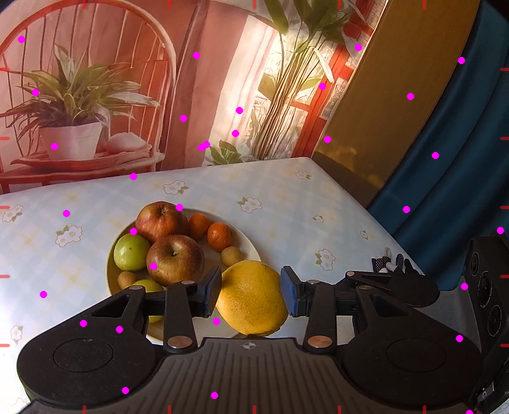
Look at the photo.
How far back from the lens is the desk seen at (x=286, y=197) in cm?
Looks like 47.7 cm.
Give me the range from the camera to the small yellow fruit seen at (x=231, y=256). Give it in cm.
Maybe 30.6 cm.
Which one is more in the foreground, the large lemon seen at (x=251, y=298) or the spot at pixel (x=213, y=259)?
The large lemon seen at (x=251, y=298), by the look of it.
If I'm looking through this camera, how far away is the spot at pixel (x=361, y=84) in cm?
That's 59.1 cm.
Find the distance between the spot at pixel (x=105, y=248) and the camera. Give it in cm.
The depth is 27.7 cm.
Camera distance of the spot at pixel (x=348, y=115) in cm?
Approximately 67.4 cm.
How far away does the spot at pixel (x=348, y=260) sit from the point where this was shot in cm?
39.9 cm, roughly.
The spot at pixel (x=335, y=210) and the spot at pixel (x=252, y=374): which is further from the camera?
The spot at pixel (x=335, y=210) is farther.
